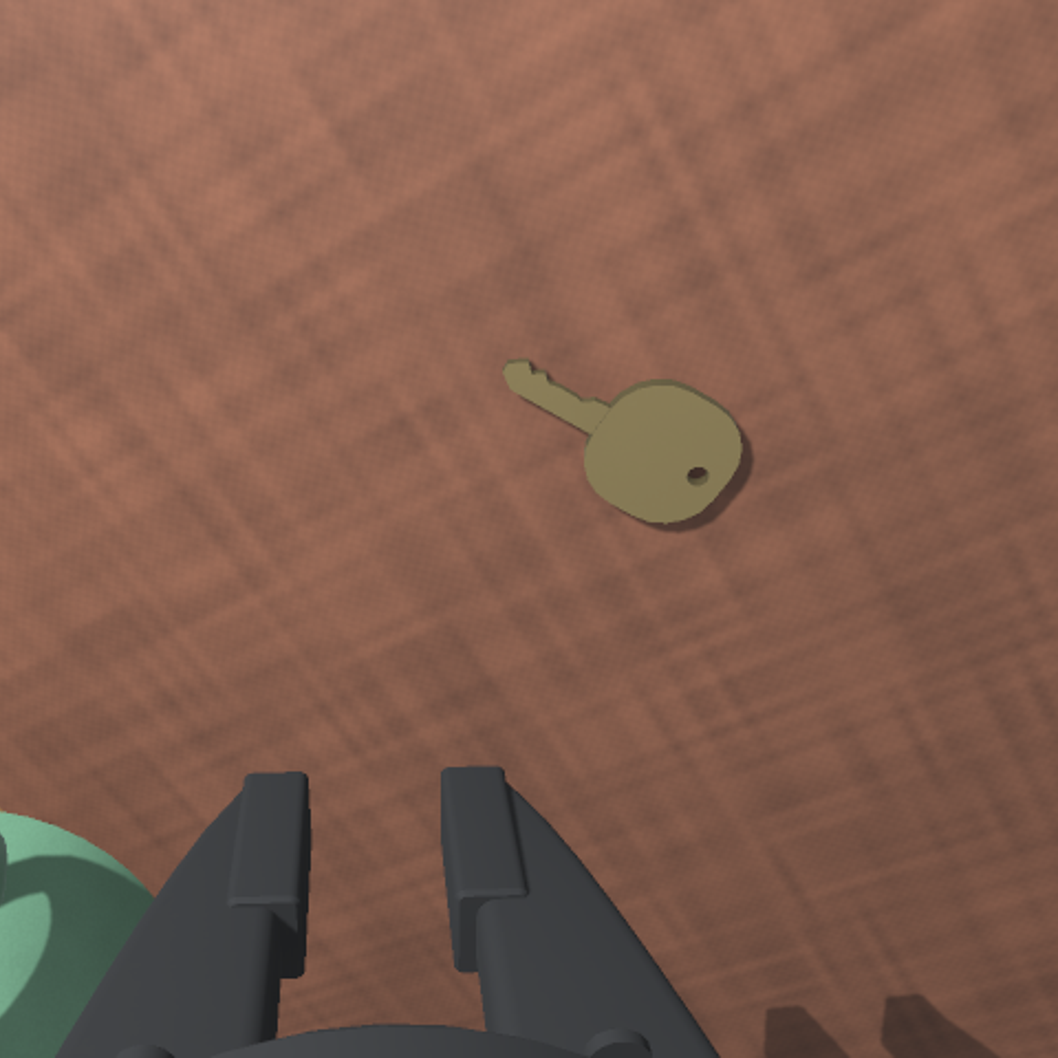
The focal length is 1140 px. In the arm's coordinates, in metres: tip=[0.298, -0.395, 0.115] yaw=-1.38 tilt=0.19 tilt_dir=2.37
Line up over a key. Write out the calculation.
Key: at (644, 441)
Spot straight below the gripper: (439, 476)
Error right in the picture ~ 0.038 m
Error up in the picture ~ 0.011 m
Picture right, in the arm's axes = (cos(yaw), sin(yaw)) = (cos(-1.38), sin(-1.38)) = (0.190, -0.982)
Picture up, in the arm's axes = (-sin(yaw), cos(yaw)) = (0.982, 0.190)
Move = error right * picture right + error up * picture up = 0.038 * (0.190, -0.982) + 0.011 * (0.982, 0.190) = (0.018, -0.035) m
Goal = tip + move = (0.298, -0.395) + (0.018, -0.035) = (0.316, -0.430) m
Distance to move = sqrt(0.018**2 + (-0.035)**2) = 0.039 m
Lined up to begin with (within 0.02 m)? 0.039 >= 0.02, so no
